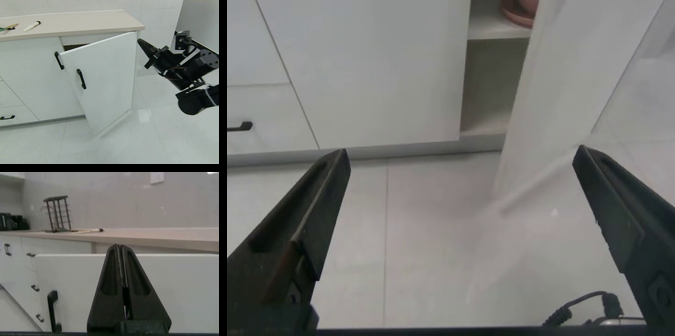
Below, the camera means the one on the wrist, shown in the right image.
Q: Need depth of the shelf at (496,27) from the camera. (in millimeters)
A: 615
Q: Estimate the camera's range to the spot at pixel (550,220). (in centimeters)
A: 82.5
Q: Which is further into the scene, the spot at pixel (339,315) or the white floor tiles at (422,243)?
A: white floor tiles at (422,243)
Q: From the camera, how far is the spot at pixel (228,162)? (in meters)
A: 0.872
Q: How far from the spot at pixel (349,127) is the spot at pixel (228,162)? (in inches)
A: 16.7
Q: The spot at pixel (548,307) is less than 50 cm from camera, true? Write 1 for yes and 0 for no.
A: 0
